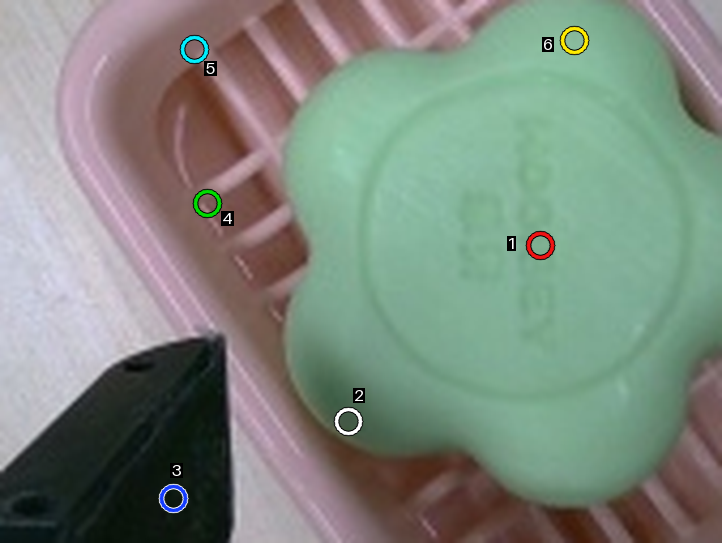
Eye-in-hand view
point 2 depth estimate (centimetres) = 12
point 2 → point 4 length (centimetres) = 4
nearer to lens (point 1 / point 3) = point 3
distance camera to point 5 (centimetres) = 14
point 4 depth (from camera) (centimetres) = 14
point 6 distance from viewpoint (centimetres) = 11
